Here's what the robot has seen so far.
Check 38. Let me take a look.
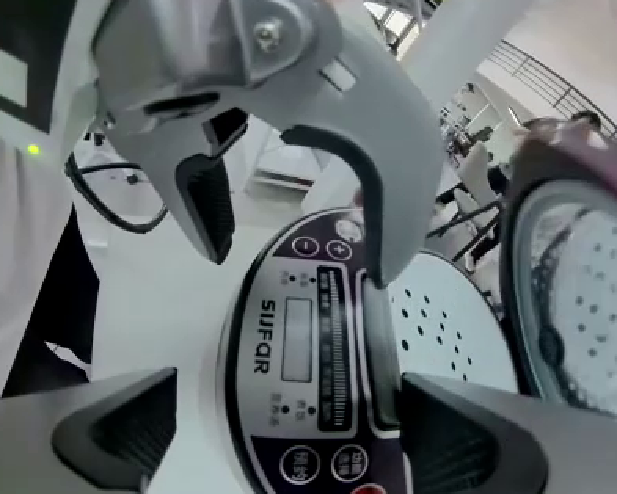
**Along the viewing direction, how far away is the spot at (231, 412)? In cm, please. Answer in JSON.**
{"result_cm": 8.1}

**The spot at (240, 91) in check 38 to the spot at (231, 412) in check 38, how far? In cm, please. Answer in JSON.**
{"result_cm": 12.2}

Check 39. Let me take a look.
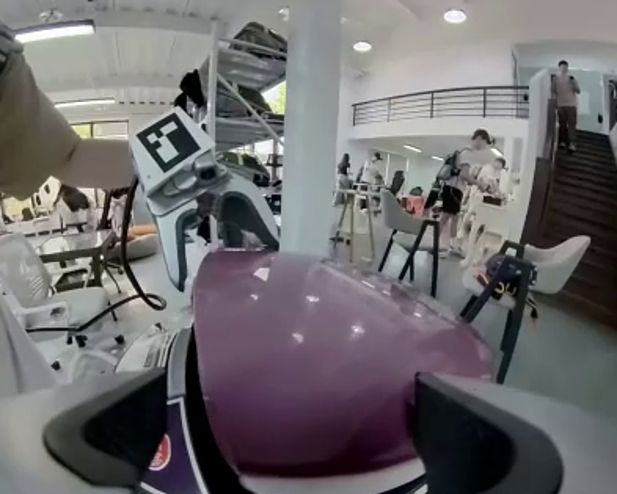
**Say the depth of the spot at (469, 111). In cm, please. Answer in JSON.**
{"result_cm": 486.8}

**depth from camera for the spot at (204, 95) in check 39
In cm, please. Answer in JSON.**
{"result_cm": 126.6}

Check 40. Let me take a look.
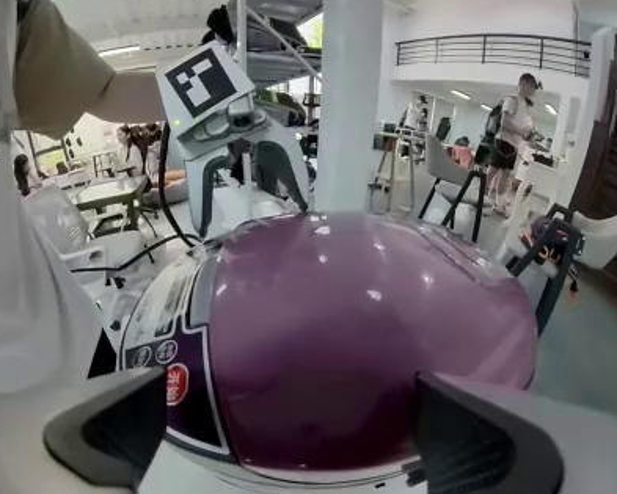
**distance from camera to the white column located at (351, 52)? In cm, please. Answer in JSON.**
{"result_cm": 100.0}

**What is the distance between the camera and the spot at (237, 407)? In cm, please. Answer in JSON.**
{"result_cm": 9.3}

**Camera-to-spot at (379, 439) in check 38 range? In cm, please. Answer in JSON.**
{"result_cm": 8.2}

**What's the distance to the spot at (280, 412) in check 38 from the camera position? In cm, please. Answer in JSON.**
{"result_cm": 8.2}

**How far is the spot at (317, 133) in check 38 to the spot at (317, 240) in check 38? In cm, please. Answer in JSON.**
{"result_cm": 7.3}

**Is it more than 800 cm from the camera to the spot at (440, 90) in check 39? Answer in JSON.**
{"result": false}

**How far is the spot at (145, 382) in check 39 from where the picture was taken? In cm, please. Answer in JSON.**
{"result_cm": 5.9}

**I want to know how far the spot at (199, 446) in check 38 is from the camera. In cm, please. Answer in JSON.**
{"result_cm": 18.9}

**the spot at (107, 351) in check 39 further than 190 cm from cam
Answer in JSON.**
{"result": false}

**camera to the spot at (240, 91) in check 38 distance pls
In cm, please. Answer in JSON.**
{"result_cm": 7.1}

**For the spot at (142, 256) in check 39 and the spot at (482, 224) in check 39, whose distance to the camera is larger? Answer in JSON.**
{"result": "spot at (142, 256) in check 39"}

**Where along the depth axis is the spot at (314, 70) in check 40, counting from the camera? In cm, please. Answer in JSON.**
{"result_cm": 119.0}

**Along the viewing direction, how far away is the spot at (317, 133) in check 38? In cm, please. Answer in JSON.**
{"result_cm": 8.0}

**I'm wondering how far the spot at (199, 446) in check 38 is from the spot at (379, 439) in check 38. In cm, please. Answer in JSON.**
{"result_cm": 22.5}

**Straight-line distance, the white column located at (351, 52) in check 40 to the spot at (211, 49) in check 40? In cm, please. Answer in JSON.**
{"result_cm": 118.4}

